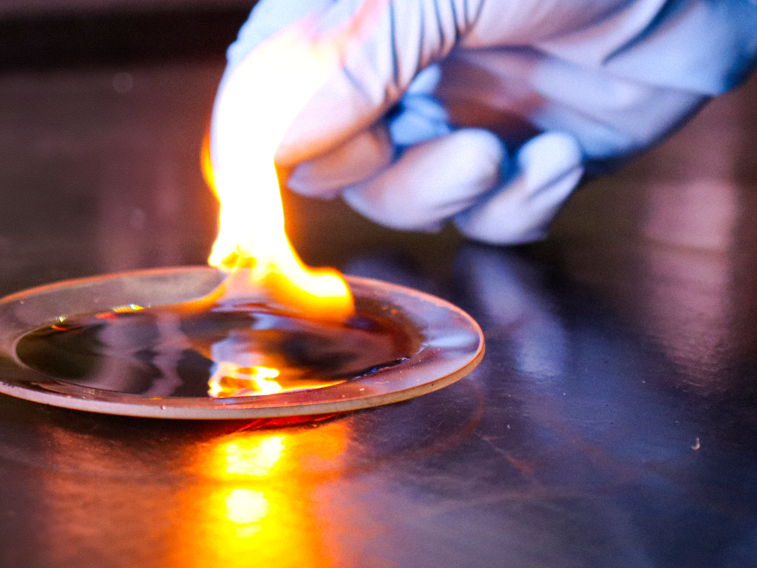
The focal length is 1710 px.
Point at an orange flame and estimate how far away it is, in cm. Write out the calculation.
Location: (259, 186)
Edges: (244, 394), (302, 20)
Apparent size = √((302 - 244)² + (394 - 20)²) = 378 px
Actual size ≈ 7.6 cm
Depth = focal length · actual size / apparent size = 1710 · 7.6 / 378 = 34.4 cm
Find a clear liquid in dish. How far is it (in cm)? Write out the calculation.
Location: (213, 348)
Edges: (16, 351), (414, 348)
Apparent size = √((414 - 16)² + (351 - 348)²) = 398 px
Actual size ≈ 7.1 cm
Depth = focal length · actual size / apparent size = 1710 · 7.1 / 398 = 30.5 cm
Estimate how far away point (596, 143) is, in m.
0.423
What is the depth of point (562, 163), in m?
0.400
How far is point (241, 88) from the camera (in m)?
0.353
